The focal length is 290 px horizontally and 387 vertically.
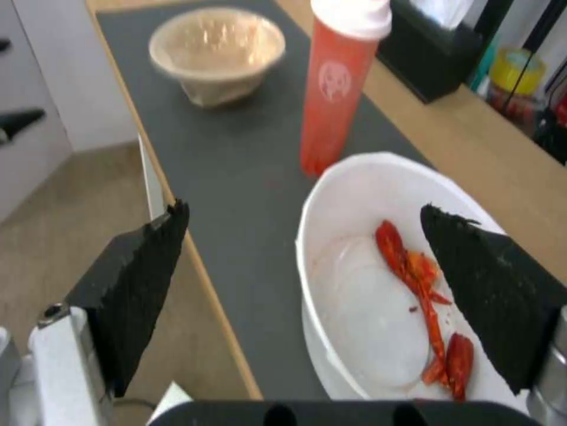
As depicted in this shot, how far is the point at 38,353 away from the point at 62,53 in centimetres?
135.3

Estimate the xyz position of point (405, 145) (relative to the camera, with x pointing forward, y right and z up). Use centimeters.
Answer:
(50.0, 21.1, 9.0)

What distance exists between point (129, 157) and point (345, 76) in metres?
1.22

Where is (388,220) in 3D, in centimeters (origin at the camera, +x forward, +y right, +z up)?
(37.0, 13.4, -0.7)

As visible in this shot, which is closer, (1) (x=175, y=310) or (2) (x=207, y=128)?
(2) (x=207, y=128)

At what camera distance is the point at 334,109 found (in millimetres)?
350

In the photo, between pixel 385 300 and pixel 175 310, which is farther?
pixel 175 310

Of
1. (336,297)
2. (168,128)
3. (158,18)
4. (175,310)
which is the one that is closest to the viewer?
(336,297)

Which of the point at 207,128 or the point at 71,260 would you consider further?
the point at 71,260

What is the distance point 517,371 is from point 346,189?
26.1 centimetres

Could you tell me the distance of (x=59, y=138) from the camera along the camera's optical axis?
1.21 m

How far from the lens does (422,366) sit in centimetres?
31.5

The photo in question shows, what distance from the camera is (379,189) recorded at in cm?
35.0

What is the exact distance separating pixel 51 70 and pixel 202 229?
3.755 feet

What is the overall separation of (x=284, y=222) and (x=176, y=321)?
73.0 centimetres

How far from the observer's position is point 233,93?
0.45 meters

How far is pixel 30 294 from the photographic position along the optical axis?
96.0 centimetres

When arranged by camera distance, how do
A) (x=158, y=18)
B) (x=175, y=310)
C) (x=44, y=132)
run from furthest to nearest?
(x=44, y=132), (x=175, y=310), (x=158, y=18)

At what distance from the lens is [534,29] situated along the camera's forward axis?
3.361ft

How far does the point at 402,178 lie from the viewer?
0.34 metres

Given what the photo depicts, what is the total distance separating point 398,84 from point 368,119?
0.473ft

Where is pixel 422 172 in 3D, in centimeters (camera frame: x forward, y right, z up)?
(33.3, 16.0, 3.6)

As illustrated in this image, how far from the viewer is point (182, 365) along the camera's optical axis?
89.9cm
